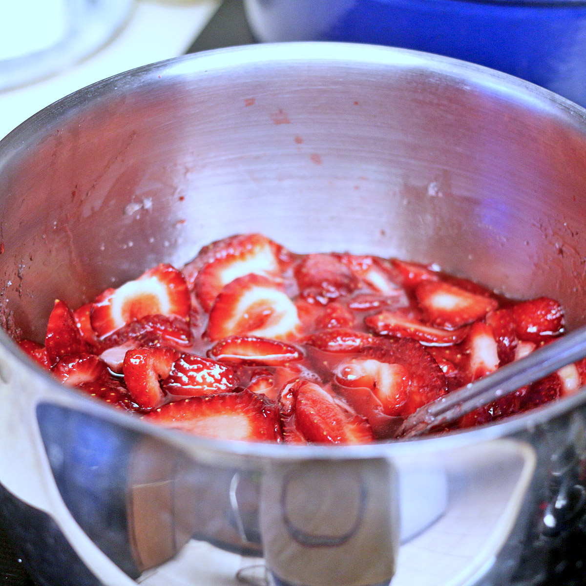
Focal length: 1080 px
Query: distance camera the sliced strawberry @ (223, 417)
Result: 31.7 centimetres
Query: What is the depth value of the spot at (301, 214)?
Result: 43.7 centimetres
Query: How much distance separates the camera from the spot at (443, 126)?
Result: 39.7 centimetres
